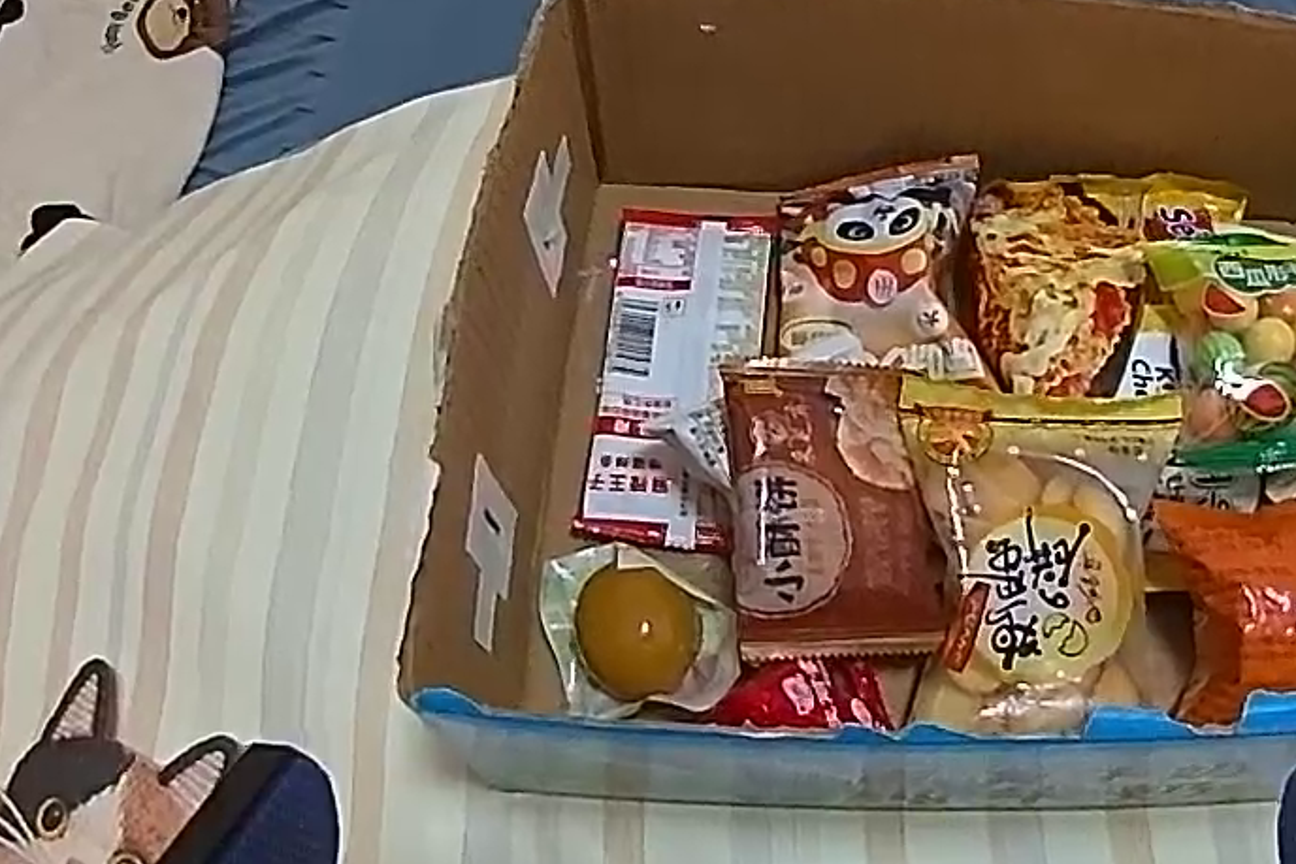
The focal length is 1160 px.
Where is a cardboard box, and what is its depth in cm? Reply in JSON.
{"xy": [684, 91], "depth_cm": 41.0}
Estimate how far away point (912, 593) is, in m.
0.341
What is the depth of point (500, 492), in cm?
33.4
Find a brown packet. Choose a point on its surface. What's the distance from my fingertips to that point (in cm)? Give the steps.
Where the fingertips would meet: at (796, 708), depth ≈ 13.1 cm
Brown packet: at (831, 543), depth ≈ 33.6 cm
Forward = object depth - fingertip depth = 33.6 - 13.1 = 20.5 cm
Right of the fingertips ≈ 1.0 cm
Down from the fingertips ≈ 0.5 cm
Straight-line distance = √(forward² + right² + down²) = √(20.5² + 1.0² + 0.5²) = 20.5 cm
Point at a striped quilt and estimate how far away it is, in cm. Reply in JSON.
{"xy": [161, 456], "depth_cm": 39.6}
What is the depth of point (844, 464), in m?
0.345
